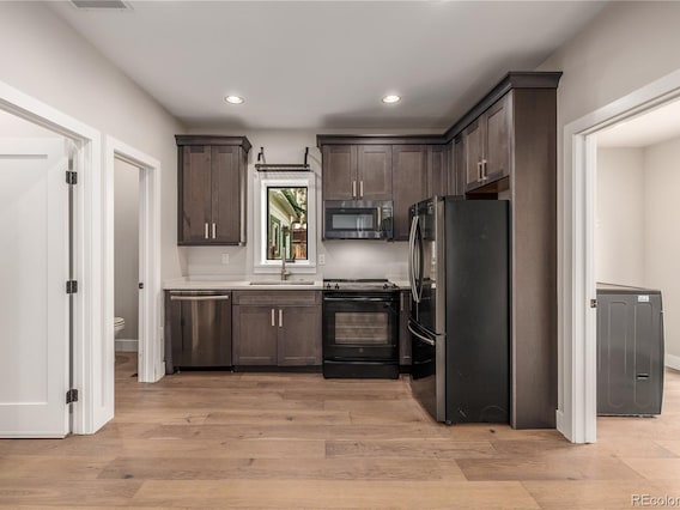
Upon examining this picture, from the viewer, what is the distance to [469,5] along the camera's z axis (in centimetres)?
214

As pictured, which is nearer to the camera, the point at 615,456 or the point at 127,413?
the point at 615,456

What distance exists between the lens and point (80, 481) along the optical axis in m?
1.95

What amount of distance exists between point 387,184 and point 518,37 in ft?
6.01

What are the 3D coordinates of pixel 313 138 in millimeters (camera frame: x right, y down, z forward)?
(-333, -1413, 4361)

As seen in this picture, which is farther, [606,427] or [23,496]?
[606,427]

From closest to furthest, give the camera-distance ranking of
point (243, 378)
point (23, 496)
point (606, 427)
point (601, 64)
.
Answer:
point (23, 496) < point (601, 64) < point (606, 427) < point (243, 378)

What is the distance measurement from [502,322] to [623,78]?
5.45 feet

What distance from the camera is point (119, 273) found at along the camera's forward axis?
454cm

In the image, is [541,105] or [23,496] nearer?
[23,496]

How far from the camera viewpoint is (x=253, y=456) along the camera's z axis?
2230mm

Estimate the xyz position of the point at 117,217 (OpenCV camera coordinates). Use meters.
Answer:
(-2.87, -0.49, 4.54)

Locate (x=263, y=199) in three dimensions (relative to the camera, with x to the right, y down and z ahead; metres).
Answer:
(-0.92, -0.67, 4.33)

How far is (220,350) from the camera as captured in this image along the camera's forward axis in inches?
146

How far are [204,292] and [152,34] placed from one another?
2.30 metres

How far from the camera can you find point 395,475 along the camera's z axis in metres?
2.07

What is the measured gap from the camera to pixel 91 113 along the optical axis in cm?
246

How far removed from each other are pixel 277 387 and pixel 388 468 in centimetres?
156

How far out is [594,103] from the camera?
2295 millimetres

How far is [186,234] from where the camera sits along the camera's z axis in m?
3.99

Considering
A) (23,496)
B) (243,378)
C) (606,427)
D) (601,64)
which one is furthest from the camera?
(243,378)

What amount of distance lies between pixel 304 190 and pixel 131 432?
116 inches

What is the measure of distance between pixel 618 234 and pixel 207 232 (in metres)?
4.80
